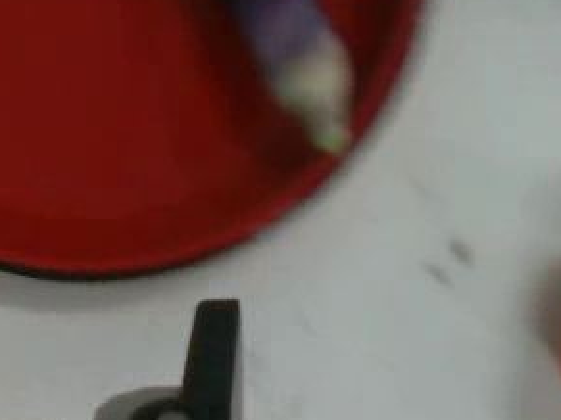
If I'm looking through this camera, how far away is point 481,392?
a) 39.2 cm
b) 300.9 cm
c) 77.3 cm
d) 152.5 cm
a
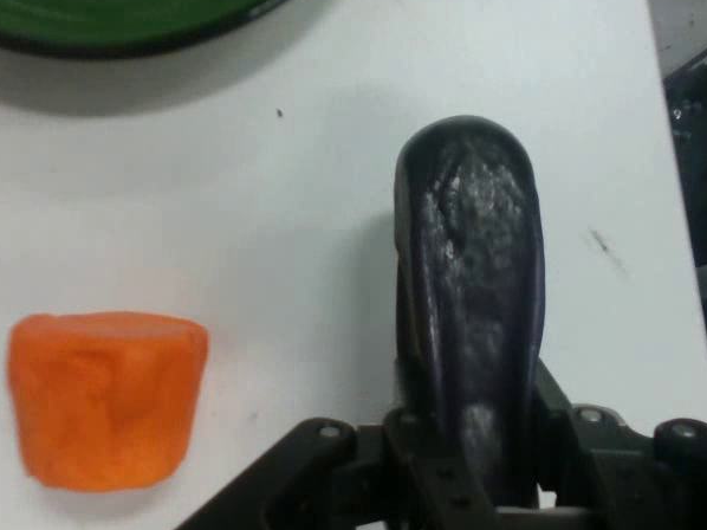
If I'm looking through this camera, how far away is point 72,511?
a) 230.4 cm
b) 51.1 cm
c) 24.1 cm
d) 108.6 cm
c
